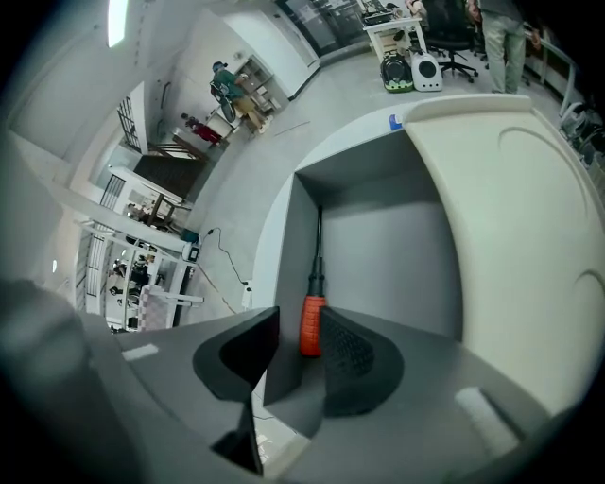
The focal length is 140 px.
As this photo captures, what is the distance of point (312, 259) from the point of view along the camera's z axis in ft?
0.565

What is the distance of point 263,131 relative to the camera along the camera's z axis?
232.1 centimetres

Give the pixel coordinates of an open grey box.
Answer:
[378,236]

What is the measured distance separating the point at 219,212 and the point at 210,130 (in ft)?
9.710

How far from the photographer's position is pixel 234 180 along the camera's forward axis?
7.093ft

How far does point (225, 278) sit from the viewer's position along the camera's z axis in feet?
4.663

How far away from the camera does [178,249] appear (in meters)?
2.106

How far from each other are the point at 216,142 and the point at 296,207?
15.990ft

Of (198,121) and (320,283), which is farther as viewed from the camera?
(198,121)

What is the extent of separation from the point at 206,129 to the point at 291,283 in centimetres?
483.2

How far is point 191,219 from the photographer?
2346mm

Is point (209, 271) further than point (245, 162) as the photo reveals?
No

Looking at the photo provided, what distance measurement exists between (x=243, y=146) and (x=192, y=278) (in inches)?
108.88

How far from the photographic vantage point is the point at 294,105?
207.7cm

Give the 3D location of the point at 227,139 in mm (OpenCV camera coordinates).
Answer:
(-2028, -2763, 3259)

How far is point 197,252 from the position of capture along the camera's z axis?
2076mm

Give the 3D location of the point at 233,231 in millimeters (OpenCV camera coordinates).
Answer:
(-790, -89, 1615)

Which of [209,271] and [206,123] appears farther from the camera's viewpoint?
[206,123]
